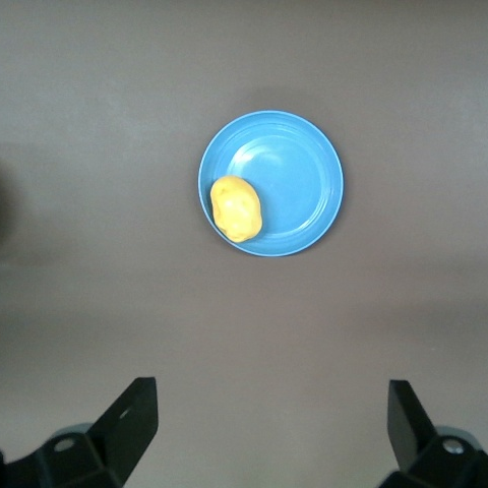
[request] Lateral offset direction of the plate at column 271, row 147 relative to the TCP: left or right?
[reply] Left.
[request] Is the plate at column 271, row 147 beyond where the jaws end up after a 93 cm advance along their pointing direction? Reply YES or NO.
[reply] NO.
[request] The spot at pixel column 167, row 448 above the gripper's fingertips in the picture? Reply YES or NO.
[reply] NO.
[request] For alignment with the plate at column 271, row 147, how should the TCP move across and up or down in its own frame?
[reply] 2.8 cm left; 15.0 cm up.
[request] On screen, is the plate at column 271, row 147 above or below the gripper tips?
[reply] Above.
